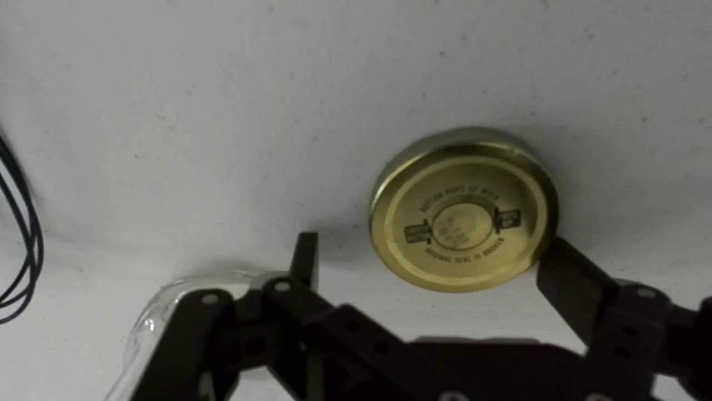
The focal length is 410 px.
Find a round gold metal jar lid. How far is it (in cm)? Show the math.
Pixel: (465, 202)
Opposite edges: (371, 236), (553, 186)
Apparent size = sqrt((553 - 371)^2 + (236 - 186)^2) = 189 px
Physical size ≈ 6.4 cm
Depth = focal length * physical size / apparent size = 410 * 6.4 / 189 = 13.9 cm
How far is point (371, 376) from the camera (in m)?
0.08
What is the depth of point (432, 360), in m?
0.08
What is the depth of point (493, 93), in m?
0.13
